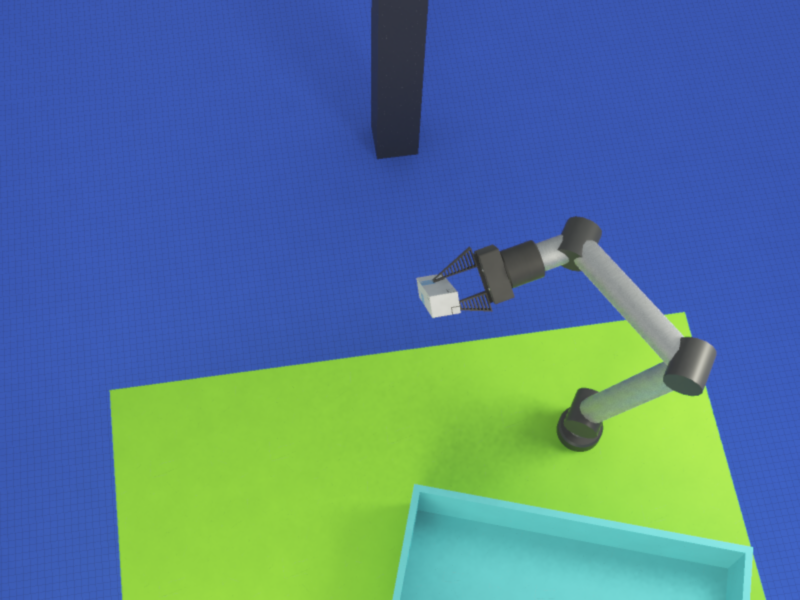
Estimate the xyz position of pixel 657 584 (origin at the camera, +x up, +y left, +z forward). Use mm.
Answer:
(-516, -467, 2222)

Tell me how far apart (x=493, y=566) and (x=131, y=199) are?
1.611 m

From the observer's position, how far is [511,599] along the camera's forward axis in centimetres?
220.5

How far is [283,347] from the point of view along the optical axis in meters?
3.154

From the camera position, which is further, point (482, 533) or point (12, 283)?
point (12, 283)

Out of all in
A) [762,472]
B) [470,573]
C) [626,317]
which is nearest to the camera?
[626,317]

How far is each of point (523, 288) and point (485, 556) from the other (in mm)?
1135

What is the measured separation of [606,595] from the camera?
221.2 centimetres

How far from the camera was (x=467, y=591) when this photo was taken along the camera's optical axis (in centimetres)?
220.9

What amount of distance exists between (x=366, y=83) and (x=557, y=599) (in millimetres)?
1787

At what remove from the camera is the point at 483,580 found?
221.8cm

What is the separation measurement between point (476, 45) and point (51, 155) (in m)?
1.249

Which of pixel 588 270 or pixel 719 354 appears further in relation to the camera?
pixel 719 354

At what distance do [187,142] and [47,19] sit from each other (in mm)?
606

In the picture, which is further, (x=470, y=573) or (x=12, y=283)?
(x=12, y=283)

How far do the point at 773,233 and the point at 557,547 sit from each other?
1.450 metres

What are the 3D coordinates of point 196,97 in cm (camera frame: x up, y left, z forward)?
(57.4, 57.7, 347.9)

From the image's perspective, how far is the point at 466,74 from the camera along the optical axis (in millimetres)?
3534

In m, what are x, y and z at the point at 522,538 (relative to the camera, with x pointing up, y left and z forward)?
(-0.438, -0.225, 2.253)

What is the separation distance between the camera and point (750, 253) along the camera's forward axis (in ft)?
10.835

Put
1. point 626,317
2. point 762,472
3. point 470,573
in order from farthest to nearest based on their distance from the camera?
1. point 762,472
2. point 470,573
3. point 626,317

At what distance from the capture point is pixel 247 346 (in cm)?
315.3

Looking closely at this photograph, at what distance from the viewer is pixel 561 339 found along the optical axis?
243.0 cm
